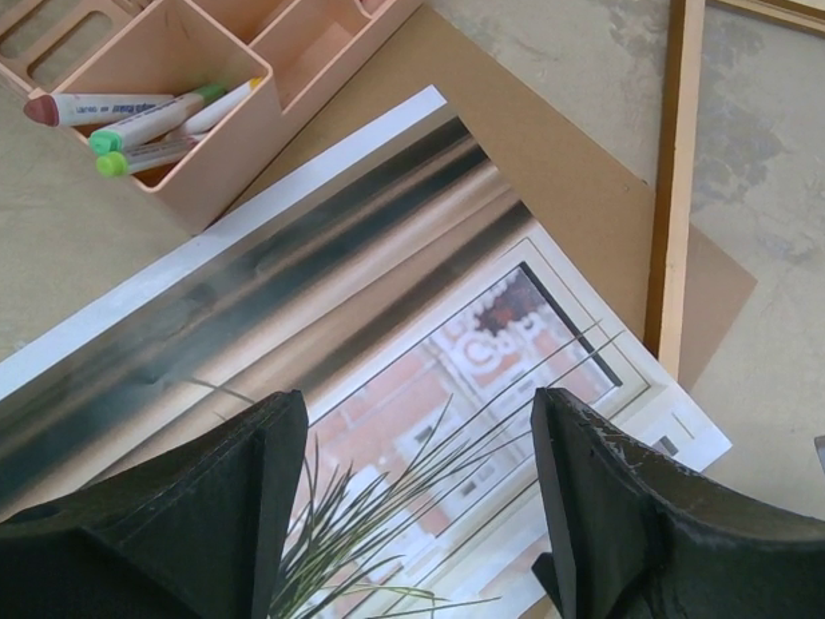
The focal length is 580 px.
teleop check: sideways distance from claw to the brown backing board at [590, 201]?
102 mm right

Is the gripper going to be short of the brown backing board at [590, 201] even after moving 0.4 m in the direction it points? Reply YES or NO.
NO

